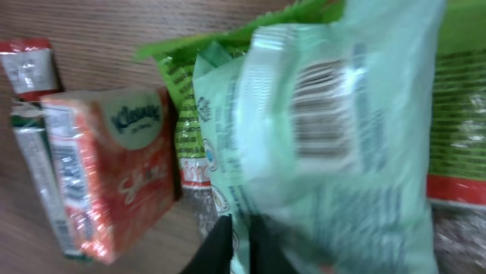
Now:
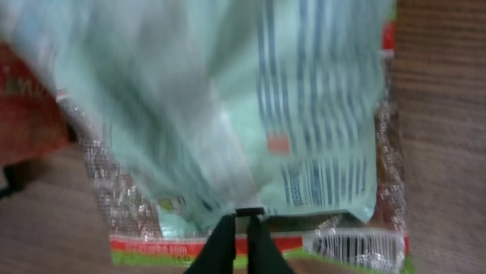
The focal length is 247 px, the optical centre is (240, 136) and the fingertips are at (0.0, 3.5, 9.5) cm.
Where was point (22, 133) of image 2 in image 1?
[152, 210]
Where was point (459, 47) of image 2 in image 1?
out of view
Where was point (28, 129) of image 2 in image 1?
[155, 205]
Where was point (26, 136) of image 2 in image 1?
[154, 211]
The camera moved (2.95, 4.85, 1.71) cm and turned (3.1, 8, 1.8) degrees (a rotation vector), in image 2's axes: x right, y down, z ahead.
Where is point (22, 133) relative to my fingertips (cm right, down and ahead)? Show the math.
In image 1: (152, 210)
Lens distortion: small
Corrected for the turn = (152, 210) rotated by (-3.1, -8, -1.8) degrees = (112, 234)
Parallax in y = 234 - 133 = 101 px
Pixels from centre = 234 - 136 = 98 px
Depth = (focal length * move down - pixels from centre * move ahead) / parallax = (247 * 4.85 - 98 * 1.71) / 101 = (1197.95 - 167.58) / 101 = 1030.37 / 101 = 10.2 cm
Right of the camera = (x - centre x) * depth / focal length = (22 - 240) * 10.2 / 247 = -9.0 cm
Down from the camera = (y - centre y) * depth / focal length = (133 - 136) * 10.2 / 247 = -0.1 cm
Offset = (right, down, depth) - fingertips = (-9.0, -0.1, 10.2) - (0.0, 3.5, 9.5) = (-9.0, -3.6, 0.7) cm
Would the fingertips close on that exact spot? no
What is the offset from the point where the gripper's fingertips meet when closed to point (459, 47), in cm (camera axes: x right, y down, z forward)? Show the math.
In image 1: out of view, so can't triangulate
Depth ≈ 8.9 cm
Right of the camera = (x - centre x) * depth / focal length = (459 - 240) * 8.9 / 247 = 7.9 cm
Down from the camera = (y - centre y) * depth / focal length = (47 - 136) * 8.9 / 247 = -3.2 cm
Offset = (right, down, depth) - fingertips = (7.9, -3.2, 8.9) - (0.0, 3.5, 9.5) = (7.9, -6.7, -0.6) cm
Would the fingertips close on that exact spot? no
